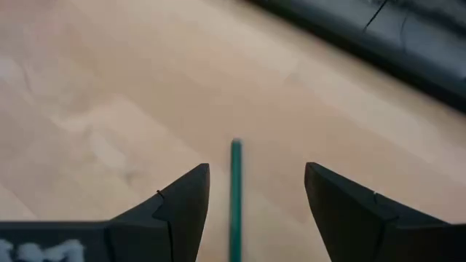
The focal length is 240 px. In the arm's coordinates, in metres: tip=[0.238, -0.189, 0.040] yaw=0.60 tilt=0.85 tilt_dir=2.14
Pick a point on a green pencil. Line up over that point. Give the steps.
Green pencil: pixel (235, 185)
Spot straight below the gripper: (247, 197)
Offset right in the picture ≈ -0.007 m
Offset up in the picture ≈ 0.007 m
Picture right, in the arm's axes = (cos(yaw), sin(yaw)) = (cos(0.60), sin(0.60)) = (0.825, 0.565)
Picture up, in the arm's axes = (-sin(yaw), cos(yaw)) = (-0.565, 0.825)
Move = offset right × picture right + offset up × picture up = -0.007 × (0.825, 0.565) + 0.007 × (-0.565, 0.825) = (-0.010, 0.002) m
New position = tip + move = (0.238, -0.189) + (-0.010, 0.002) = (0.228, -0.187) m
Distance to move = √((-0.010)² + 0.002²) = 0.010 m
Lined up to begin with (within 0.02 m)? 0.010 < 0.02, so yes
